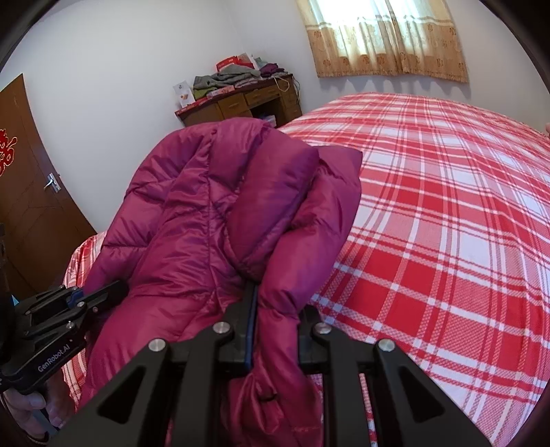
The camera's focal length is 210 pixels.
est. distance the spot at (431, 170) to the spot at (219, 217) (meters)	0.288
the spot at (121, 151) depth value (meters)	1.208
which farther the spot at (260, 260) or the spot at (244, 396)	spot at (260, 260)
the spot at (416, 117) distance from lens (meters)	0.397
camera-to-spot at (431, 170) distance (meters)	0.219
depth reading for the spot at (304, 218) (meters)	0.107
sensor-to-spot at (219, 217) distance (meters)	0.135
